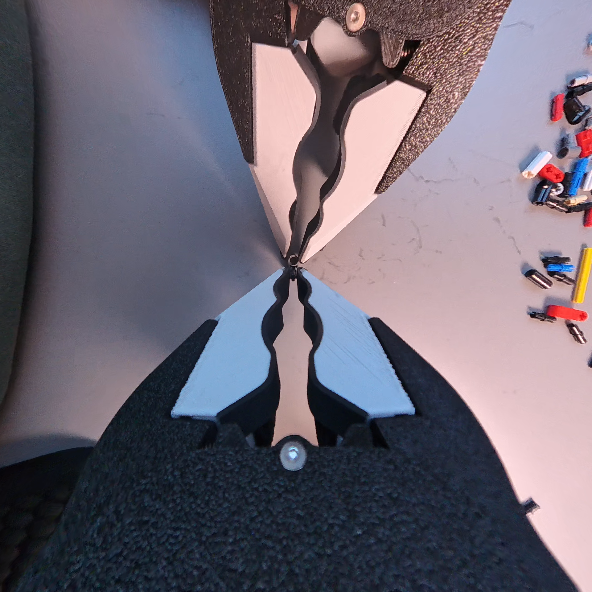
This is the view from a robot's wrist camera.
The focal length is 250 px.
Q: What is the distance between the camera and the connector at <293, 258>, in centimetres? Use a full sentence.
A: The z-distance from the camera to the connector at <293, 258> is 16.8 cm.
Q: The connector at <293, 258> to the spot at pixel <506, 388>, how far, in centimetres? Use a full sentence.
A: The connector at <293, 258> and the spot at pixel <506, 388> are 19.0 cm apart.
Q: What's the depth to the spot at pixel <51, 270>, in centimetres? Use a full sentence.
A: By my estimate, the spot at pixel <51, 270> is 17.1 cm from the camera.
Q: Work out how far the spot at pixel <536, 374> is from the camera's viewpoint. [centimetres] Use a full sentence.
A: The spot at pixel <536, 374> lies at roughly 18.9 cm from the camera.
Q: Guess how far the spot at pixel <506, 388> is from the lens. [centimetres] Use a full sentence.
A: The camera sees the spot at pixel <506, 388> at a depth of 19.0 cm.
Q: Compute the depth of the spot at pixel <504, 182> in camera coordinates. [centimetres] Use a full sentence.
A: The spot at pixel <504, 182> sits 17.2 cm from the camera.
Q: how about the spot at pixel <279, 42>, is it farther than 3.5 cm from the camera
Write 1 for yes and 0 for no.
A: 1
